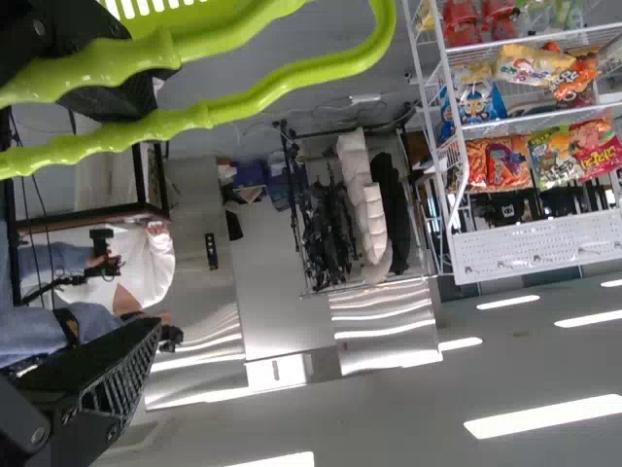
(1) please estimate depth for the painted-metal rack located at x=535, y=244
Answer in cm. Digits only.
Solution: 147.7
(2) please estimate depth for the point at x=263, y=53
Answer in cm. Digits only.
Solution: 233.8
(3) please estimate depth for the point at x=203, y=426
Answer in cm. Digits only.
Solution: 375.9
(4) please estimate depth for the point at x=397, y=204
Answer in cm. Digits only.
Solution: 330.6
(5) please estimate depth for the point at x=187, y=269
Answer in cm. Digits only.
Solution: 378.4
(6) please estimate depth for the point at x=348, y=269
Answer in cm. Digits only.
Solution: 342.9
